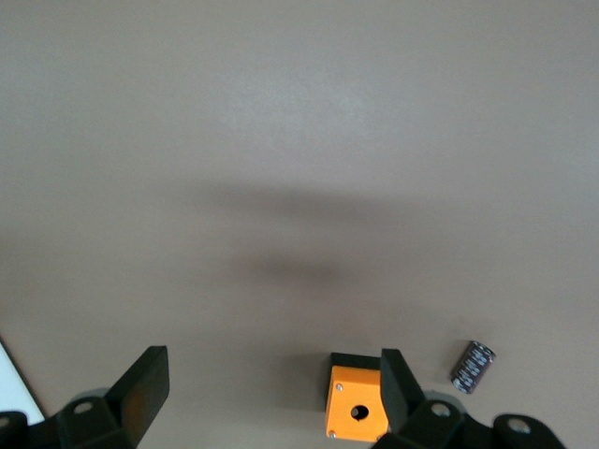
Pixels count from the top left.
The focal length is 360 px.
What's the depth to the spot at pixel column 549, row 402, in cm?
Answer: About 49.0 centimeters
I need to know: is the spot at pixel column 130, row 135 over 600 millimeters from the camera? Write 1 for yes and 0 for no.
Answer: 0
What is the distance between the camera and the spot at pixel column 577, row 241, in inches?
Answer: About 17.4 inches
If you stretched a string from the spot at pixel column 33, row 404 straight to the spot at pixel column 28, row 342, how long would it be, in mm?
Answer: About 92 millimeters
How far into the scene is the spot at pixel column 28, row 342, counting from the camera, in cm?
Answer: About 48.6 centimeters
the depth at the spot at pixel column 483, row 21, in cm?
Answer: About 39.3 centimeters
